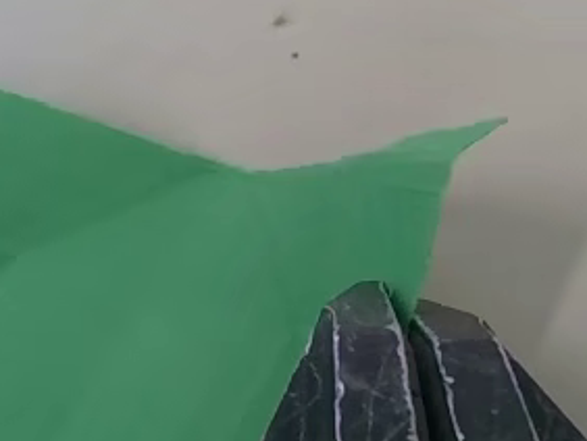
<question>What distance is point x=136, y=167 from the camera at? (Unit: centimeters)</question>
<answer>15.9</answer>
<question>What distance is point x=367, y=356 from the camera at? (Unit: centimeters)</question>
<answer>7.2</answer>
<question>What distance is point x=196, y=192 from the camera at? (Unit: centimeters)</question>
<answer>14.8</answer>
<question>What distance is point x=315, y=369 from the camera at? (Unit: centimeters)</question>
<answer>7.2</answer>
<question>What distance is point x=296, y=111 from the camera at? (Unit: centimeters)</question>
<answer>15.9</answer>
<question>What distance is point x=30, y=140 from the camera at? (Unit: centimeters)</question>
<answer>17.1</answer>
